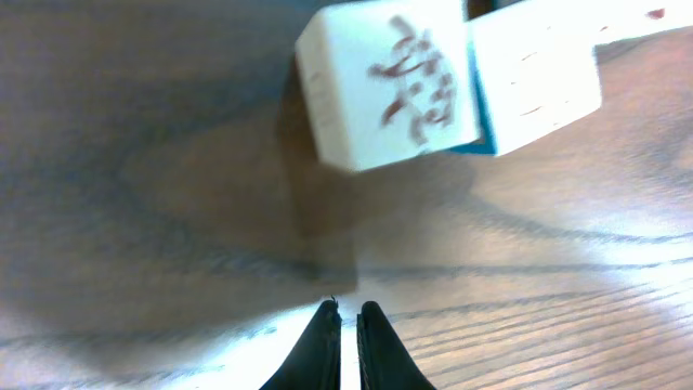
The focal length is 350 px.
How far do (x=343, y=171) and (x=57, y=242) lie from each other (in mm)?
72

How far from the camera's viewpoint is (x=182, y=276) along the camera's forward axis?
9.2cm

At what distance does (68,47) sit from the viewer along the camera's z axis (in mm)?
76

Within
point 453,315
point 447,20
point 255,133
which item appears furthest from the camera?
point 453,315

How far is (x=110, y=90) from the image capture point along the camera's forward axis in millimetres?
80

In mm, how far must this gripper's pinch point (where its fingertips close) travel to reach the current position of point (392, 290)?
23

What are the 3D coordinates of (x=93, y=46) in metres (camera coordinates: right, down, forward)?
(-0.057, -0.033, 0.077)

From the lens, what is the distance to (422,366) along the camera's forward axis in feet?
0.401

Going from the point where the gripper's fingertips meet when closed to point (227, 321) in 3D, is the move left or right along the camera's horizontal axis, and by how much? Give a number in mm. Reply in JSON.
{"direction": "left", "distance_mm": 33}

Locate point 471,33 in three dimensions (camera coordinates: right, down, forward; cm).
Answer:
(2.5, -3.3, 7.2)

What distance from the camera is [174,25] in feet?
0.267

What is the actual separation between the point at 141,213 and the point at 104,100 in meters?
0.028

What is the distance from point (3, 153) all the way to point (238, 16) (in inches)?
2.37

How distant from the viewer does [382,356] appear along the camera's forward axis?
0.064 meters

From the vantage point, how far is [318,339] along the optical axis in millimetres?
71

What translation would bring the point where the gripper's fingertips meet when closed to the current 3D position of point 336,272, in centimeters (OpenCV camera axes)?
(-0.3, -1.1, 1.0)

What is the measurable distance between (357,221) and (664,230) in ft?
0.455

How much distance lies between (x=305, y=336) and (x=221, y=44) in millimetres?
70

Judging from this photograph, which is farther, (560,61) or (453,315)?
(453,315)

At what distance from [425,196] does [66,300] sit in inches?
3.91

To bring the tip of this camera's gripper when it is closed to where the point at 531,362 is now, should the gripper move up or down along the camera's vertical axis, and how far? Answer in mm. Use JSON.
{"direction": "down", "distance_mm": 33}

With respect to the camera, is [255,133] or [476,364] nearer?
[255,133]

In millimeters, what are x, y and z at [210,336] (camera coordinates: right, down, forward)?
(-39, 39, 97)

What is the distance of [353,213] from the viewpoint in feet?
0.340

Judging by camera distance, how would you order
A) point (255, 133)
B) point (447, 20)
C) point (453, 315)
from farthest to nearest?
1. point (453, 315)
2. point (255, 133)
3. point (447, 20)

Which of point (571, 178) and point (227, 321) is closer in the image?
point (227, 321)

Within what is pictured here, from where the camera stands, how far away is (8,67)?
74mm
